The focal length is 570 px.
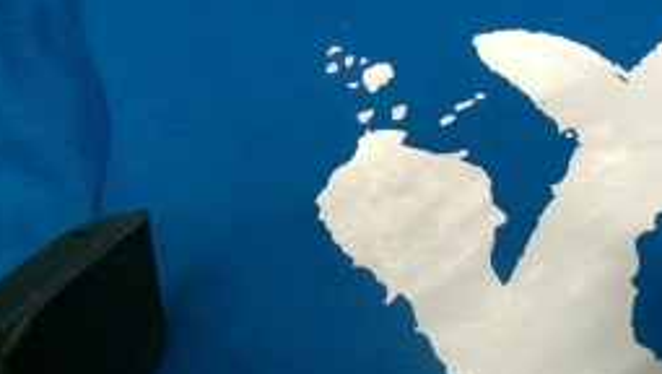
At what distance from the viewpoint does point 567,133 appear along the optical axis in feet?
0.357

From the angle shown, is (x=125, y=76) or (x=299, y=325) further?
(x=125, y=76)

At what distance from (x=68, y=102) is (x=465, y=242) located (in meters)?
0.081

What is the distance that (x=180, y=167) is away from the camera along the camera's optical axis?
0.349 feet

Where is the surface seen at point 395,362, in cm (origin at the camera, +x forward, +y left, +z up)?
(9.2, -1.1, -2.9)

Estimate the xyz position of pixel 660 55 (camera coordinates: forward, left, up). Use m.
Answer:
(0.120, -0.073, 0.029)

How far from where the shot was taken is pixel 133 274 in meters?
0.082

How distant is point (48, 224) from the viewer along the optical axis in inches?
3.97

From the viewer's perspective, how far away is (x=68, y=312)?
6.7 cm

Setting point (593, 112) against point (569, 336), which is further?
point (593, 112)

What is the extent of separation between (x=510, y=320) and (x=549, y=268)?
1.2cm

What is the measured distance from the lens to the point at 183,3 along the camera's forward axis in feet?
0.422

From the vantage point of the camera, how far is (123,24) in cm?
12.7

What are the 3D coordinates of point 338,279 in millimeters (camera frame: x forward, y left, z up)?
(97, -1, -16)

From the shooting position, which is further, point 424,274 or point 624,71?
point 624,71

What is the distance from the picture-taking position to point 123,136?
111 mm

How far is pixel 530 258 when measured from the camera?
97 mm

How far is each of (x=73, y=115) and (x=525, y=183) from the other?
8.7cm

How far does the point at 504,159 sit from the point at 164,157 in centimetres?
6.4

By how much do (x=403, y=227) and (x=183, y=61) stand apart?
0.192ft
